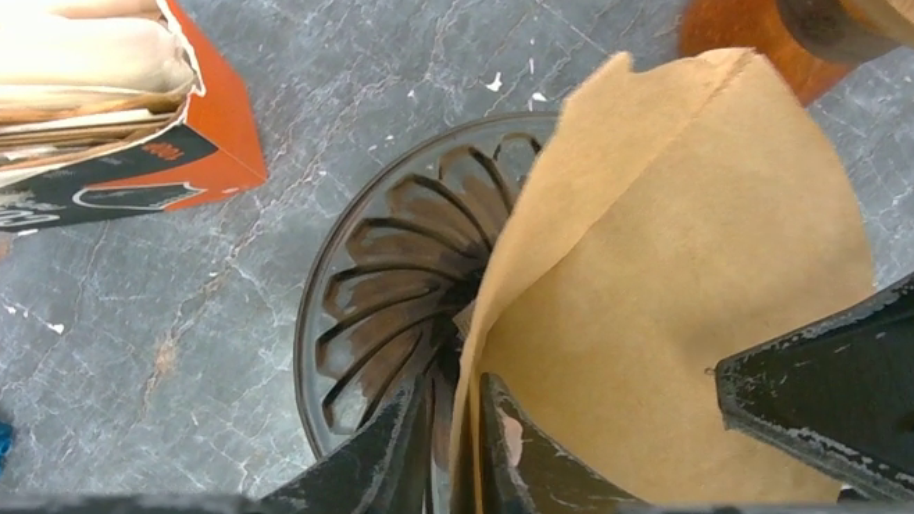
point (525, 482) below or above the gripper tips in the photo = below
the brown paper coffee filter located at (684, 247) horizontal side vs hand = right
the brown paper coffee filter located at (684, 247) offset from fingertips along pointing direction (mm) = 31
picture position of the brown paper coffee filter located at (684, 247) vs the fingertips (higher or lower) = higher
